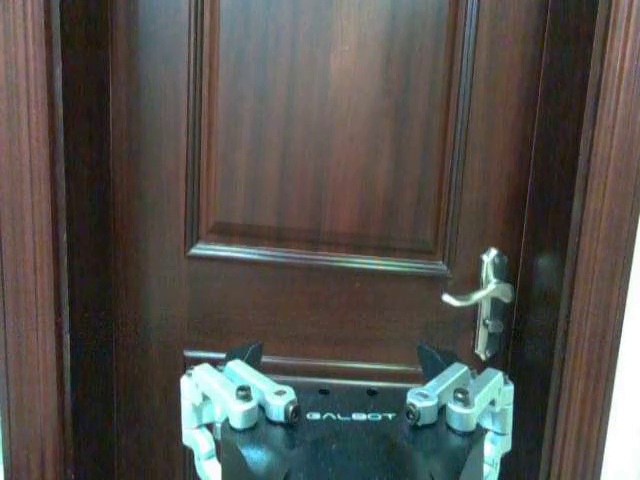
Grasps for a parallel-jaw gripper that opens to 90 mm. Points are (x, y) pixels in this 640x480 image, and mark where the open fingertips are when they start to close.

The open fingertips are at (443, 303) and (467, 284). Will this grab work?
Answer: No

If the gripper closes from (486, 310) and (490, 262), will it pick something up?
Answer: Yes

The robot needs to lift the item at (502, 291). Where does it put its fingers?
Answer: [[481, 304], [483, 268]]

